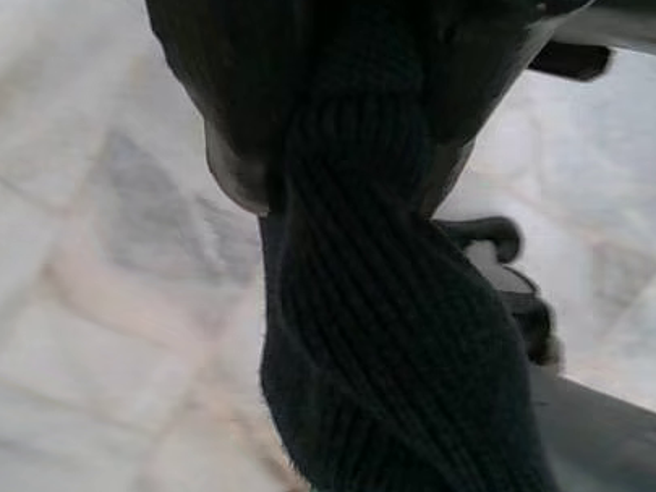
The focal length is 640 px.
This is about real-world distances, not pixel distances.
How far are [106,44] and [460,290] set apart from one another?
0.767m

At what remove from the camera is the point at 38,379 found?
34.50 inches

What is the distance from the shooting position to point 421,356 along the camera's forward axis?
0.056 meters

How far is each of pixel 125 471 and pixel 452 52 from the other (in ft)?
3.250

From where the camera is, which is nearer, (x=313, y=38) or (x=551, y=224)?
(x=313, y=38)

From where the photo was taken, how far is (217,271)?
836 mm

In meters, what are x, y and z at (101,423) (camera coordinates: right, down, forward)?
(-0.324, 0.253, 0.905)

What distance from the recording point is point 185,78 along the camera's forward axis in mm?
65

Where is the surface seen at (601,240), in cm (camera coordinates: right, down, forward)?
(33.4, -0.7, 82.2)

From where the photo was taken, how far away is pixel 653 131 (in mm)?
781

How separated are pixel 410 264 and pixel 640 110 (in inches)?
31.87

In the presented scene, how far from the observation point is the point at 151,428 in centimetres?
91.3

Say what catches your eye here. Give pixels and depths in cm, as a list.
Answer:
- dark garment (394,382): 5.6 cm

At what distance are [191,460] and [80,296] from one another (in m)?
0.297

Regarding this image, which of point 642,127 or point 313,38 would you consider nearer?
point 313,38

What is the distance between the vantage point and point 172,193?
2.609 ft

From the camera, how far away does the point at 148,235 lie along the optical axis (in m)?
0.811

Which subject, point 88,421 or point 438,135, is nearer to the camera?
point 438,135
